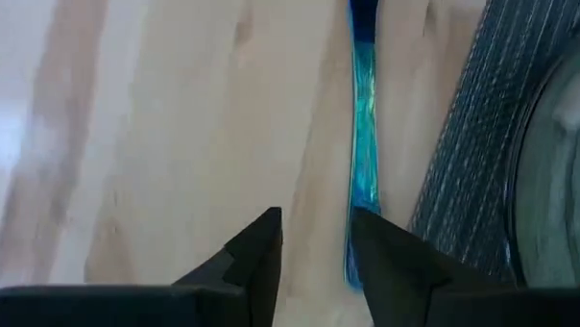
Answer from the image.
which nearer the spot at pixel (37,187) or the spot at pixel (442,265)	the spot at pixel (442,265)
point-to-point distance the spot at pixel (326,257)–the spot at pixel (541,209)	4.0 inches
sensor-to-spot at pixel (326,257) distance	6.0 inches
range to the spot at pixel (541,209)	5.5 inches
